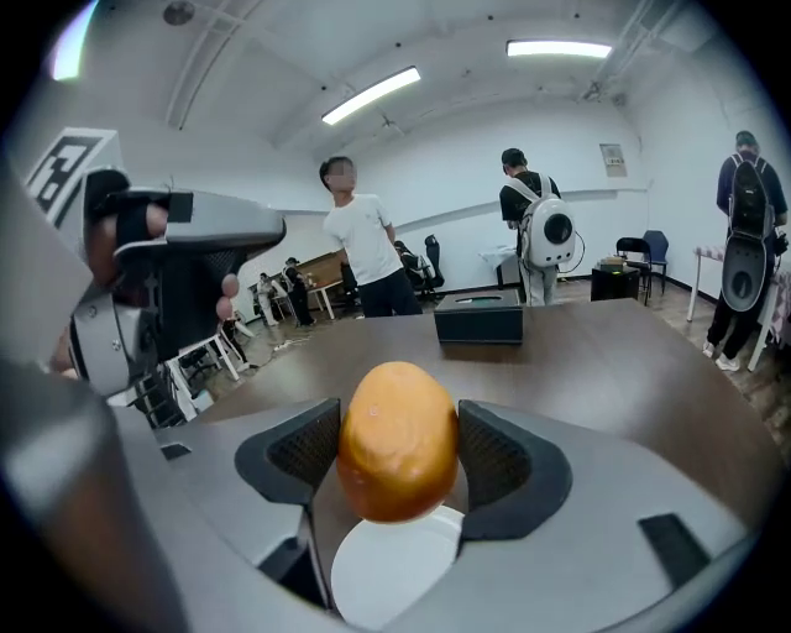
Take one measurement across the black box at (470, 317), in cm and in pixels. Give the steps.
True size ≈ 21.0 cm
Edges: (434, 317), (522, 317)
Size in pixels = 522 - 434 = 88 px
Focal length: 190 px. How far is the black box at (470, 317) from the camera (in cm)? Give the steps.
Distance from the camera = focal length · true size / size in pixels = 190 · 21.0 / 88 = 45.3 cm
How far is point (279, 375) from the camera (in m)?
0.554
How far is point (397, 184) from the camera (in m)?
3.378
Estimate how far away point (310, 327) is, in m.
4.248
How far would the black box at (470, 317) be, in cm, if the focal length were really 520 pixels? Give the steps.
Distance from the camera = focal length · true size / size in pixels = 520 · 21.0 / 88 = 124.1 cm
